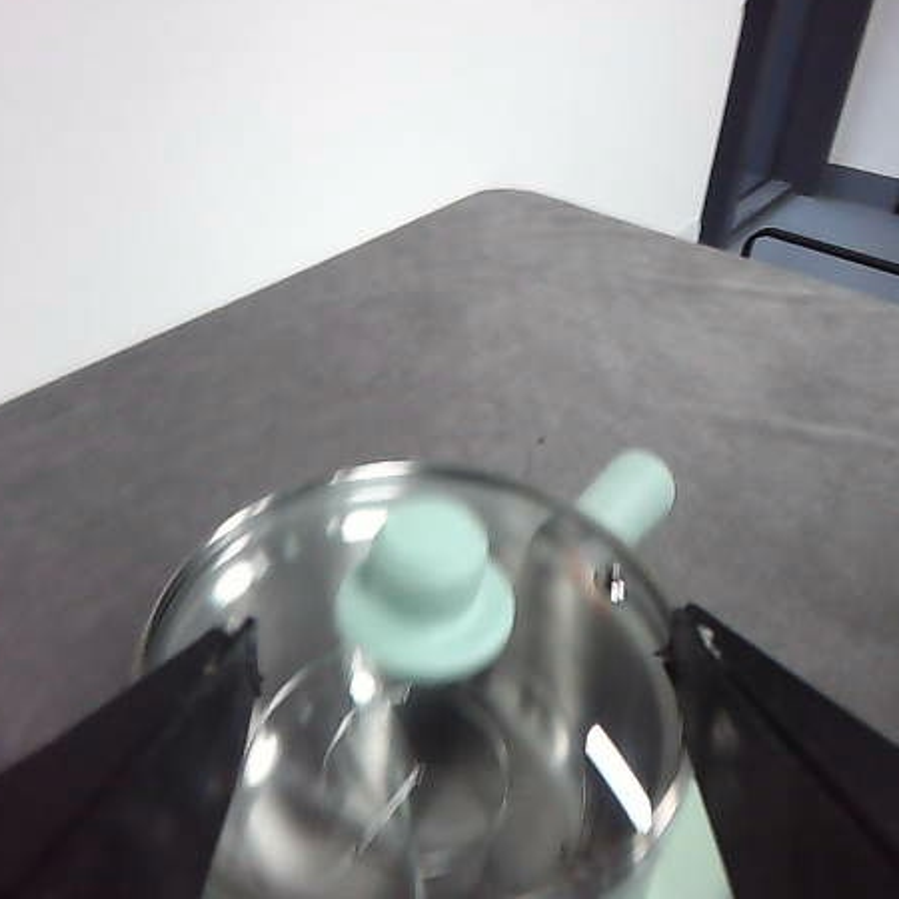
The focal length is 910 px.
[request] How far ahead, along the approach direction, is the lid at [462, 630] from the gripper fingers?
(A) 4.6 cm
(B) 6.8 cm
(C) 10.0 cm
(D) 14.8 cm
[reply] (C) 10.0 cm
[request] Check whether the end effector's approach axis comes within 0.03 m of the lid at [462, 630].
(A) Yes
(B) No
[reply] (B) No
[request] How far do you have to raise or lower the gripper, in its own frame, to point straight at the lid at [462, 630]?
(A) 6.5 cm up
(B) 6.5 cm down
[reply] (B) 6.5 cm down
